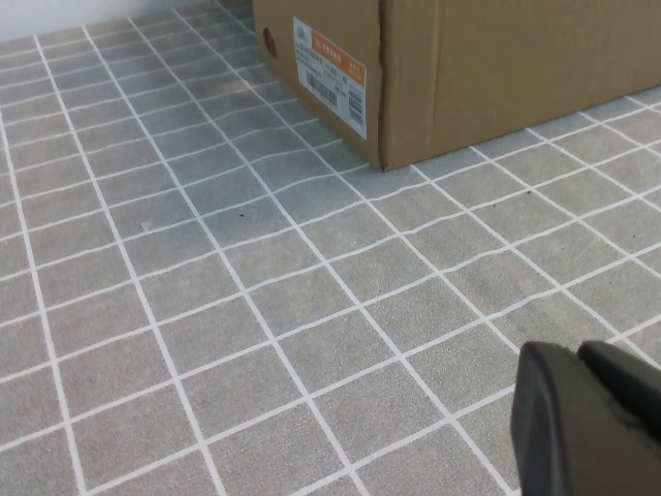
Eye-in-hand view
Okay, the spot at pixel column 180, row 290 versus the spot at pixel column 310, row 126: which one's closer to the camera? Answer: The spot at pixel column 180, row 290
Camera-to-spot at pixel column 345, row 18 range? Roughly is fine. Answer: About 40 centimeters
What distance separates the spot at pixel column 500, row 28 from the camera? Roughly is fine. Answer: About 40 centimeters
